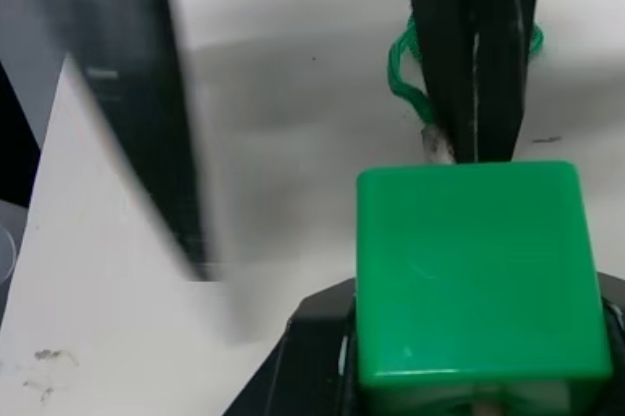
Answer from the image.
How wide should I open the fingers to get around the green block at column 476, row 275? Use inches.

1.1 in

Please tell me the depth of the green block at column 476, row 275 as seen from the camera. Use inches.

2.9 in

